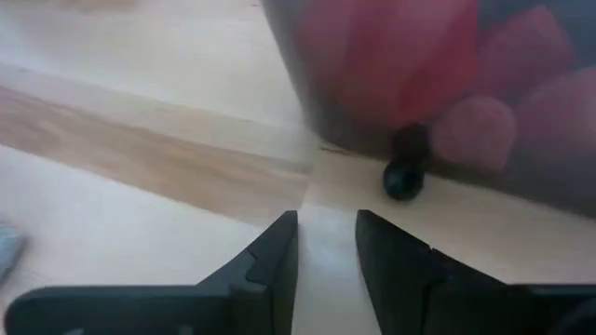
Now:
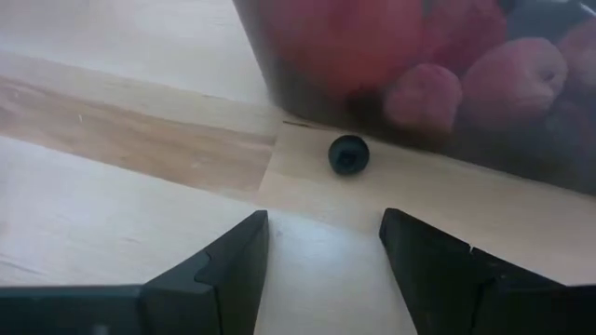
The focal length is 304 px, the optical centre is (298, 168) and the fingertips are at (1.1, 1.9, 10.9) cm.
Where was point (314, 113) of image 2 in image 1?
[354, 143]
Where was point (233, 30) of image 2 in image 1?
[267, 50]
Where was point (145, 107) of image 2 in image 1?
[179, 131]
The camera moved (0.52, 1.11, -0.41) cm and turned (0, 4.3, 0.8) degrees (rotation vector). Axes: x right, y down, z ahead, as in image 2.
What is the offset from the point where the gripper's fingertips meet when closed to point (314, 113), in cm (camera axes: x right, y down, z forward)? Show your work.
Same point in image 1: (354, 143)
Lens distortion: small
With the camera's turn undone = (354, 143) rotated by (0, -4.3, -0.8) degrees = (330, 143)
Parallax in y = 143 - 113 = 30 px
Pixels from centre = 143 - 168 = -25 px
Depth = (focal length * move down - pixels from centre * move ahead) / parallax = (304 * 1.11 - (-25) * (-0.41)) / 30 = (337.44 - 10.25) / 30 = 327.19 / 30 = 10.9 cm
Right of the camera = (x - centre x) * depth / focal length = (314 - 298) * 10.9 / 304 = 0.6 cm
Down from the camera = (y - centre y) * depth / focal length = (113 - 168) * 10.9 / 304 = -2.0 cm
Offset = (right, down, depth) - fingertips = (0.6, -2.0, 10.9) - (1.1, 1.9, 10.9) = (-0.5, -3.9, 0.0) cm
Between the fingers? no
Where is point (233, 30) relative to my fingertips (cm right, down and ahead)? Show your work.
Same point in image 1: (267, 50)
Lens distortion: small
With the camera's turn undone = (267, 50) rotated by (0, -4.3, -0.8) degrees = (242, 49)
Parallax in y = 49 - 30 = 19 px
Pixels from centre = 49 - 168 = -119 px
Depth = (focal length * move down - pixels from centre * move ahead) / parallax = (304 * 1.11 - (-119) * (-0.41)) / 19 = (337.44 - 48.79) / 19 = 288.65 / 19 = 15.2 cm
Right of the camera = (x - centre x) * depth / focal length = (233 - 298) * 15.2 / 304 = -3.2 cm
Down from the camera = (y - centre y) * depth / focal length = (30 - 168) * 15.2 / 304 = -6.9 cm
Offset = (right, down, depth) - fingertips = (-3.2, -6.9, 15.2) - (1.1, 1.9, 10.9) = (-4.3, -8.8, 4.3) cm
Between the fingers? no
